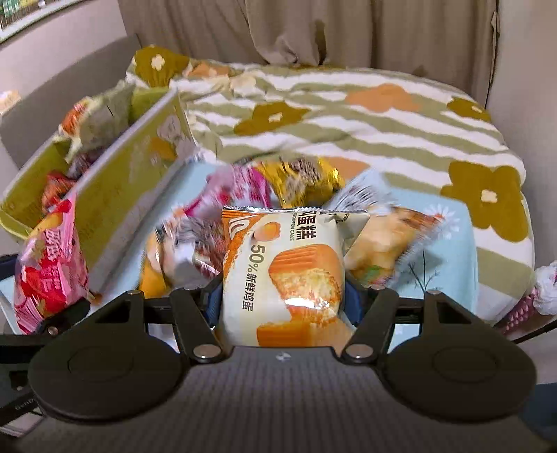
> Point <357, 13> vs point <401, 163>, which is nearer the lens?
point <401, 163>
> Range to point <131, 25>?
about 1164 millimetres
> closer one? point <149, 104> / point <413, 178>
point <149, 104>
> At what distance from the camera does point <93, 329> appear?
about 55 millimetres
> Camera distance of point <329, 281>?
about 103 millimetres
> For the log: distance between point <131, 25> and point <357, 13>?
about 1426 millimetres
